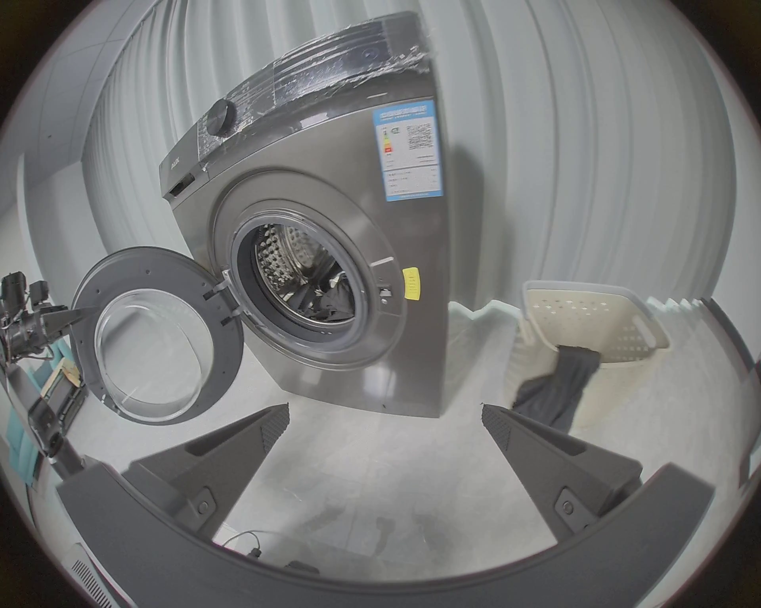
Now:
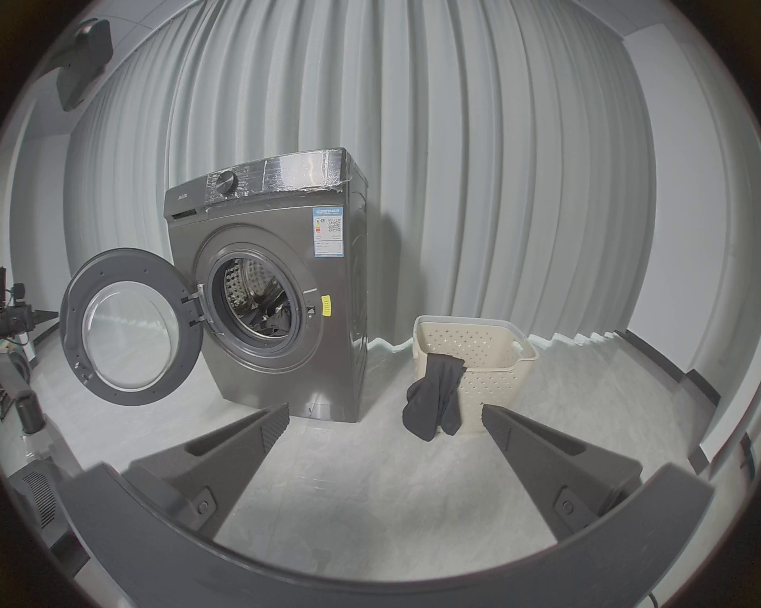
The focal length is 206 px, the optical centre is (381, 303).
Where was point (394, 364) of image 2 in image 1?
[477, 335]
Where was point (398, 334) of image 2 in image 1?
[480, 298]
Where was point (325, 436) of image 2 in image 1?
[402, 434]
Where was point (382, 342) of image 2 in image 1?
[459, 307]
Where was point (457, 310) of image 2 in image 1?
[551, 268]
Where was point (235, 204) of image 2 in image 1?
[238, 143]
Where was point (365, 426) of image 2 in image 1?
[450, 422]
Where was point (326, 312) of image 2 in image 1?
[411, 294]
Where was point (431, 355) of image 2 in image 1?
[562, 349]
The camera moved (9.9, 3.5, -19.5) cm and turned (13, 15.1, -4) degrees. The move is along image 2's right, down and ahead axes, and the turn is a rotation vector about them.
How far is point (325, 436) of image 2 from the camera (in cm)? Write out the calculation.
In image 1: (402, 434)
Lens distortion: too large to triangulate
Depth ≈ 63.9 cm
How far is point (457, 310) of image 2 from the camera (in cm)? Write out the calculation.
In image 1: (551, 268)
Lens distortion: too large to triangulate
Depth ≈ 110.1 cm
